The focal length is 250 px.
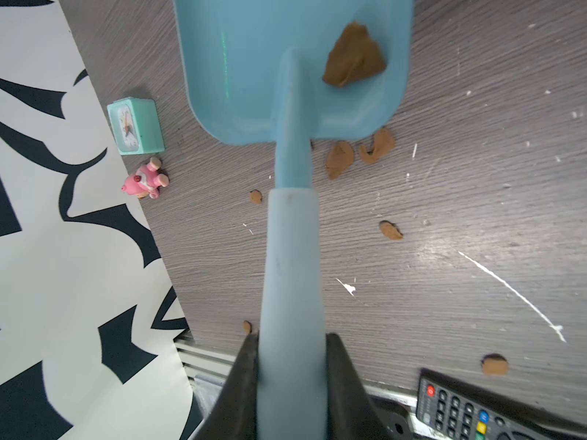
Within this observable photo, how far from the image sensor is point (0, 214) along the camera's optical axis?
30.9cm

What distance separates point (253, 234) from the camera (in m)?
0.271

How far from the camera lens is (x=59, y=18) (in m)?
0.368

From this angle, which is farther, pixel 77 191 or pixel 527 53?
pixel 77 191

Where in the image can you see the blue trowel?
[291, 266]

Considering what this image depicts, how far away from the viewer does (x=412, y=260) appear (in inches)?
7.68

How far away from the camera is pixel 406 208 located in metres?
0.186

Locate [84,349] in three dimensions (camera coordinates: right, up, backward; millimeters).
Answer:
(-305, -176, -357)

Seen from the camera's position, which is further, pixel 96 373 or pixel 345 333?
pixel 96 373

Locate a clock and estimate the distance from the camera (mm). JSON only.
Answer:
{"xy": [135, 125], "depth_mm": 278}

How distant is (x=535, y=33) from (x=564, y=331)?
16.8 centimetres

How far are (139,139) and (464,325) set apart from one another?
1.187ft

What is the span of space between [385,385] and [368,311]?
0.075 meters

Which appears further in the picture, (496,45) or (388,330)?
(388,330)

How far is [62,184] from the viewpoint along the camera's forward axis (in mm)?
360

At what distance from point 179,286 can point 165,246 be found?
0.066m

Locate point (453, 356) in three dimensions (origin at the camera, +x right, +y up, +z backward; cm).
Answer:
(12.8, -10.2, -20.2)

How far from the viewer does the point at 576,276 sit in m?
0.151

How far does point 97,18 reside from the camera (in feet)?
0.975
